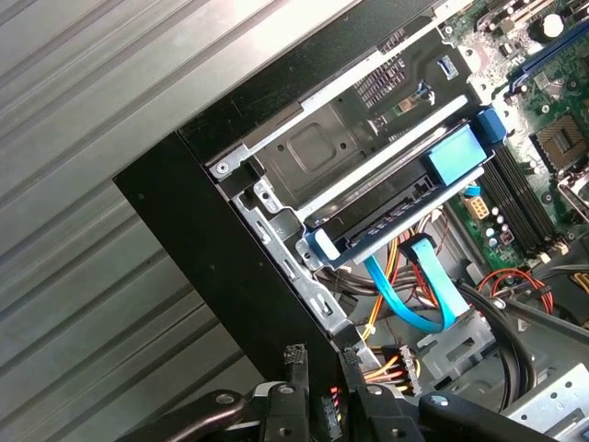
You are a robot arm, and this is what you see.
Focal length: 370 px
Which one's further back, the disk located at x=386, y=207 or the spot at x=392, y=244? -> the spot at x=392, y=244
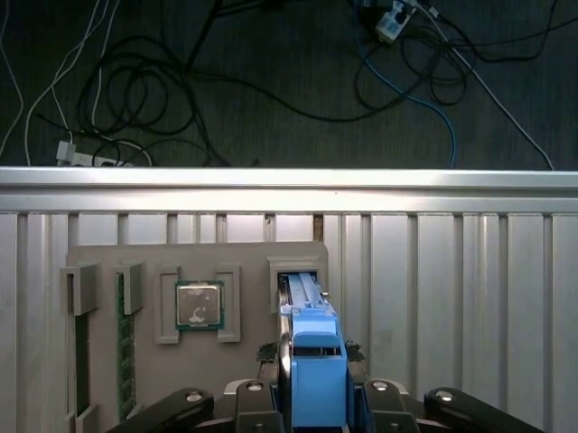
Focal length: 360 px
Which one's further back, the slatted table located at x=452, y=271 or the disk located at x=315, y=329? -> the slatted table
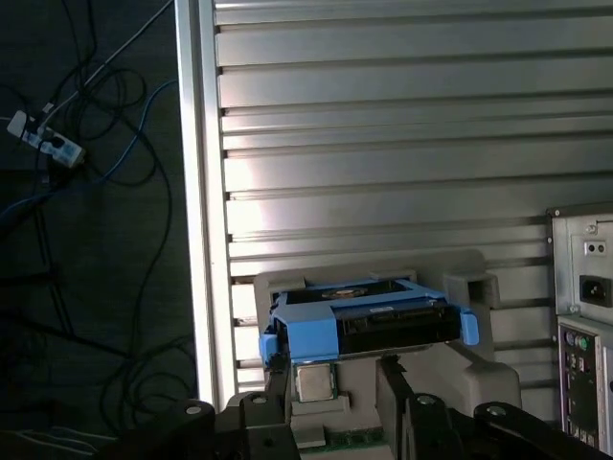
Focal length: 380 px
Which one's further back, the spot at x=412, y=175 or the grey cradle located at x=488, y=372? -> the spot at x=412, y=175
